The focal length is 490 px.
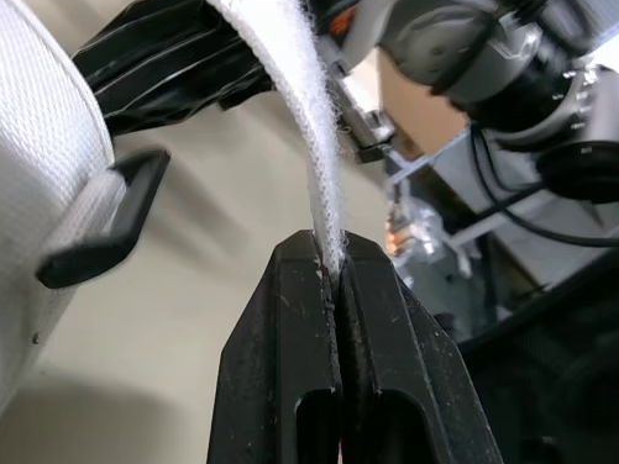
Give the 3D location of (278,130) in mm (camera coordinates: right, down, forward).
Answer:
(-16, -52, 244)

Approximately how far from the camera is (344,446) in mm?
66

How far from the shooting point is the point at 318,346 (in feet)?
0.21

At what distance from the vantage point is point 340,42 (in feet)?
0.52

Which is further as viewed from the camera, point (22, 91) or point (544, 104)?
point (544, 104)

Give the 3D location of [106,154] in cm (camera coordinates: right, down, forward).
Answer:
(-4.0, -1.5, 9.2)

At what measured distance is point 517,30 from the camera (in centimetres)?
23.2

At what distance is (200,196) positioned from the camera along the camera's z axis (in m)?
0.18

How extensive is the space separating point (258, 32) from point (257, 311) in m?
0.04

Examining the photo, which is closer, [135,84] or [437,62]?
[135,84]

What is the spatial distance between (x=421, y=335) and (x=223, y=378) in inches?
1.10

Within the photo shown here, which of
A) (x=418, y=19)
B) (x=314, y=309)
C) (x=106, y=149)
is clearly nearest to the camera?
(x=314, y=309)

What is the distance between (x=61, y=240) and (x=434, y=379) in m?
0.06

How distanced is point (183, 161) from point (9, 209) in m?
0.11

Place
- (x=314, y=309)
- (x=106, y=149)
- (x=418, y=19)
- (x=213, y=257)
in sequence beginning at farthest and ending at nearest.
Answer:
(x=418, y=19) → (x=213, y=257) → (x=106, y=149) → (x=314, y=309)

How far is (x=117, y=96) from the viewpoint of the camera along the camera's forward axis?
10.8cm

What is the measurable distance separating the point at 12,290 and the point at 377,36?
142 millimetres

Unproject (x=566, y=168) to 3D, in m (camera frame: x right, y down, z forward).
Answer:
(0.148, -0.037, 0.287)

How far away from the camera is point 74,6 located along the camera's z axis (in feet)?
0.57

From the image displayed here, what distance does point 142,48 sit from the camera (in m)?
0.11

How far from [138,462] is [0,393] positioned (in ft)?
0.17

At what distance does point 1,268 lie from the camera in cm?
7.1

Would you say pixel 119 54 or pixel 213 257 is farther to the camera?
pixel 213 257
